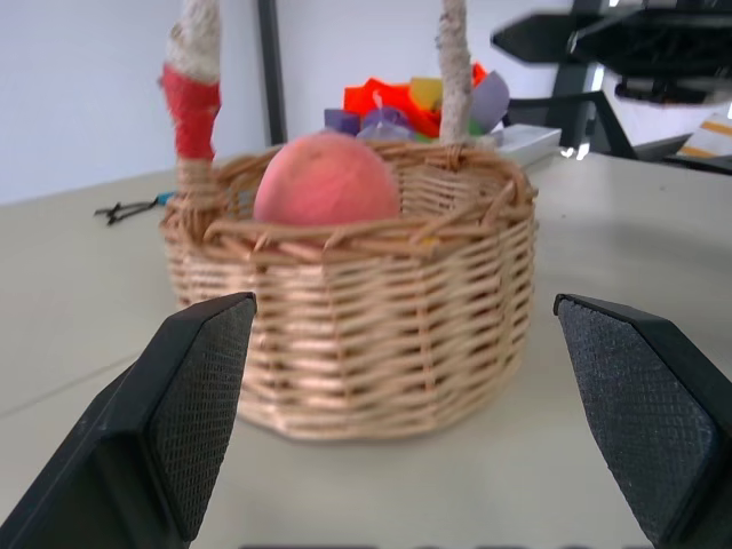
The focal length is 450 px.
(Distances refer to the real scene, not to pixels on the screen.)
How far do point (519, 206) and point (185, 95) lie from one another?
0.148 metres

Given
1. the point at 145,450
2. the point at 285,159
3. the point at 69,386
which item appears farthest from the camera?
the point at 69,386

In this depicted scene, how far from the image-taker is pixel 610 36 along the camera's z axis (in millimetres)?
212

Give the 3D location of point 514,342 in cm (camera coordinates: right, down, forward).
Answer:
(7.5, 3.4, 23.3)

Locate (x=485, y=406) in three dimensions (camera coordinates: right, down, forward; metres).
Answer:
(0.062, 0.069, 0.240)

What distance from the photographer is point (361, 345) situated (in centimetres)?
18.9

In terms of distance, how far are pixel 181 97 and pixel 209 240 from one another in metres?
0.056

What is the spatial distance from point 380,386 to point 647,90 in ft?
0.664

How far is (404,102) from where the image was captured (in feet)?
2.336

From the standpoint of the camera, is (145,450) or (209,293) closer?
(145,450)

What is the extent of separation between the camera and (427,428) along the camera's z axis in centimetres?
21.1

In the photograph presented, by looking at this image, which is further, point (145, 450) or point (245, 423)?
point (245, 423)

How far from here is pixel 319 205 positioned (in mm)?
200

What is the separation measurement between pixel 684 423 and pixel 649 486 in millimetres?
15

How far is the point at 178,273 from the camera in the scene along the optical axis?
207 mm

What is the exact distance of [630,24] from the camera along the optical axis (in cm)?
20.4

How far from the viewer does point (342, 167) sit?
204 millimetres

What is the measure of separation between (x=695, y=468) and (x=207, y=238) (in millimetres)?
174

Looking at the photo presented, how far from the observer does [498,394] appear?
24.7cm

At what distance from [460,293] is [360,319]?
43 mm

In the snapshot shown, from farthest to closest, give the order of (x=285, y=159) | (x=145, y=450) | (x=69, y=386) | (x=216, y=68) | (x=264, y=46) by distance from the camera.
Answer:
(x=264, y=46), (x=69, y=386), (x=285, y=159), (x=216, y=68), (x=145, y=450)

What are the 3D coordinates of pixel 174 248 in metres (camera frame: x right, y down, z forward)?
(-0.087, -0.013, 0.202)

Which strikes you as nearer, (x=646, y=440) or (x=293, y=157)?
(x=646, y=440)
